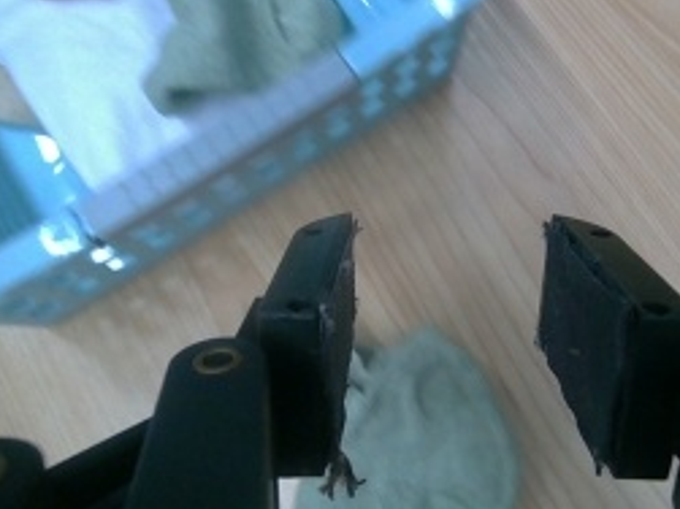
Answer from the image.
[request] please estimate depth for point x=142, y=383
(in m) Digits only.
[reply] 0.23
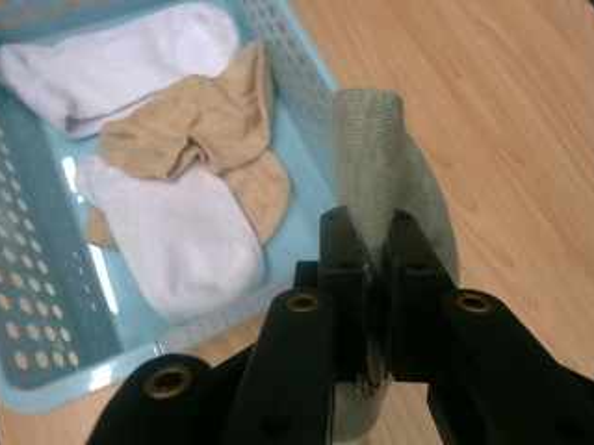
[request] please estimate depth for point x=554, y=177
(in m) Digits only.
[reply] 0.33
